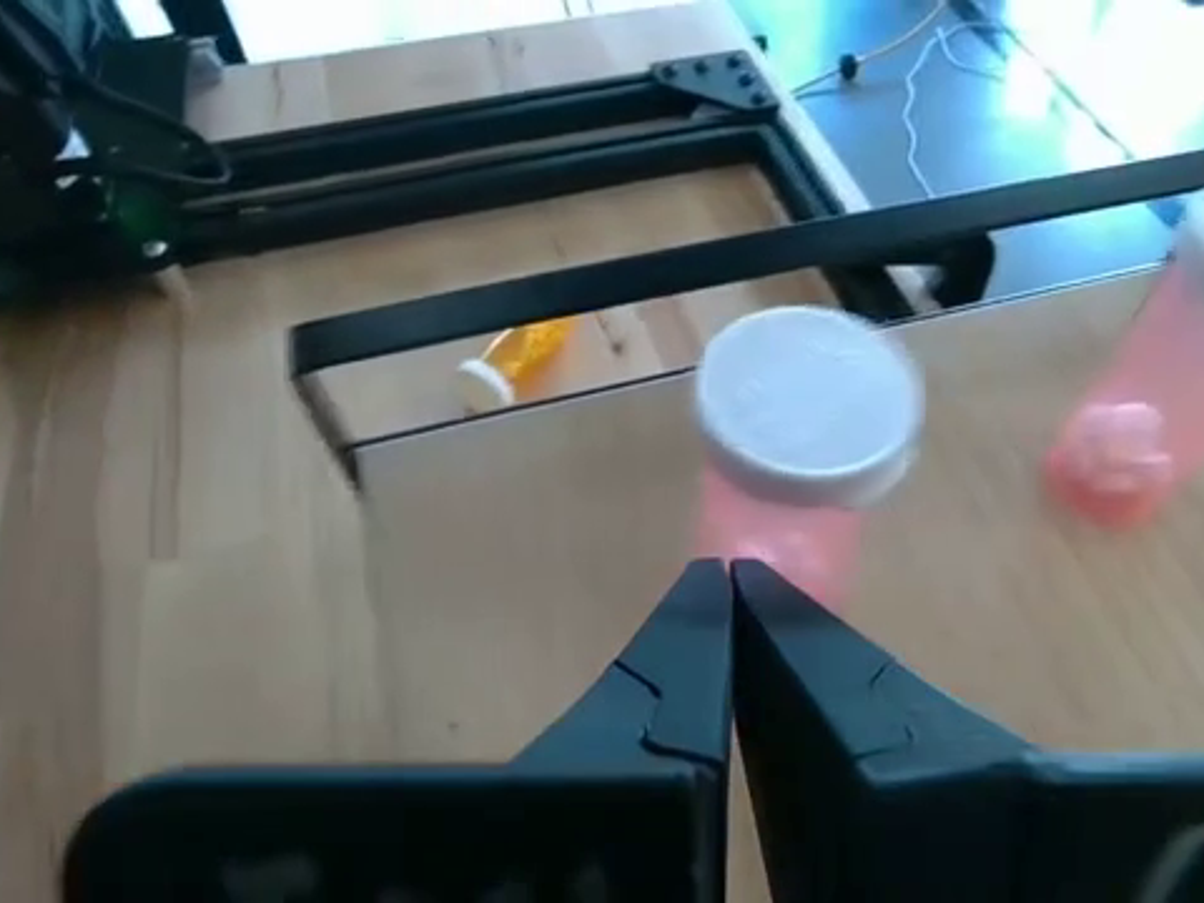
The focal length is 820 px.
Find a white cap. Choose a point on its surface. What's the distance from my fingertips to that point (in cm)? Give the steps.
Where the fingertips would meet: at (740, 593), depth ≈ 10.9 cm
White cap: at (808, 385), depth ≈ 9.8 cm
Forward = object depth - fingertip depth = 9.8 - 10.9 = -1.1 cm
Right of the fingertips ≈ 0.7 cm
Down from the fingertips ≈ -2.7 cm
Total distance = √(forward² + right² + down²) = √((-1.1)² + 0.7² + (-2.7)²) = 3.0 cm
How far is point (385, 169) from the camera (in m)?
0.445
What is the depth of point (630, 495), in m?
0.160
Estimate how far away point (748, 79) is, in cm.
47.3
